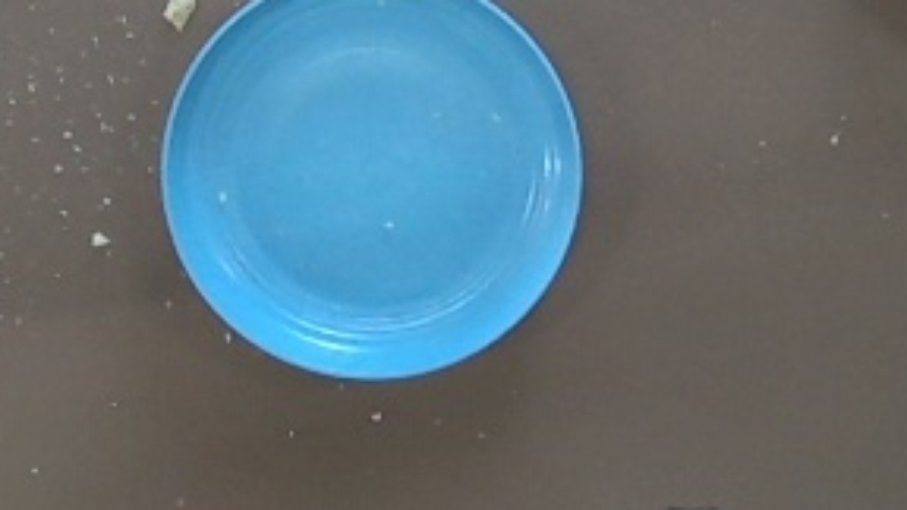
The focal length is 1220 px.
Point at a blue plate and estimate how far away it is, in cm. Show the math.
Pixel: (370, 140)
Edge pixels: (165, 171), (581, 171)
Size in the image = 581 − 165 = 416 px
True size ≈ 19.6 cm
Distance = focal length × true size / size in the image = 1220 × 19.6 / 416 = 57.5 cm
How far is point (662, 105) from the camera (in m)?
0.592
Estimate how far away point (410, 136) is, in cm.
58.9
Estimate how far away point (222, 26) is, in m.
0.589
